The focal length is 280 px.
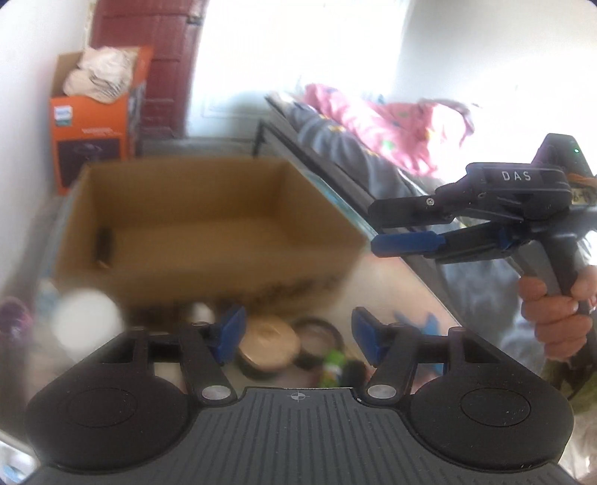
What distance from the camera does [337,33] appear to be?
1.728 metres

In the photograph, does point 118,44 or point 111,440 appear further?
point 118,44

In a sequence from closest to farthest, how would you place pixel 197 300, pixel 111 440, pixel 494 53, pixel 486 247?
pixel 111 440
pixel 486 247
pixel 197 300
pixel 494 53

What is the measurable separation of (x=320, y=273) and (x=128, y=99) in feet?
3.883

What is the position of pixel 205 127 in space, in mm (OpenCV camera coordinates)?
(-712, -886, 1869)

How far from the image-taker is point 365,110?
948 millimetres

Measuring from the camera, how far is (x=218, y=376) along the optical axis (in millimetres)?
67

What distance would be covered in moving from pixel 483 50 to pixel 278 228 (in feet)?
8.792

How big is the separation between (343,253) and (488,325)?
0.330 meters

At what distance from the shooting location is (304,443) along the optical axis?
0.045m

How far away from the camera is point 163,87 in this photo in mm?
1533

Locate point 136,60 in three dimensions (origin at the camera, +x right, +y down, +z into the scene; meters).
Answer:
(-0.703, -0.796, 0.851)

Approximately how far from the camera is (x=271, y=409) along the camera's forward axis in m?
0.055

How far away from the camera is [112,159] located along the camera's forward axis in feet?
3.415

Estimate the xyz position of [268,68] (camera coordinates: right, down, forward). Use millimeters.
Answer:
(-237, -1302, 1756)

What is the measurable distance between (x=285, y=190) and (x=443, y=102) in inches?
33.08

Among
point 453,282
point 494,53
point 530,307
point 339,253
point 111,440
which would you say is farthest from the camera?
point 494,53

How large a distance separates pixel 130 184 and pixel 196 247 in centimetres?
13.0

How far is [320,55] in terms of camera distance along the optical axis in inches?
71.56

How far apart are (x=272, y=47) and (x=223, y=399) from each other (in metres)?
2.173

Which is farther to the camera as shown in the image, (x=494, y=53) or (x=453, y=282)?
(x=494, y=53)

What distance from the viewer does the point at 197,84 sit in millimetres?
1630

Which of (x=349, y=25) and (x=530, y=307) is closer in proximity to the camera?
(x=530, y=307)
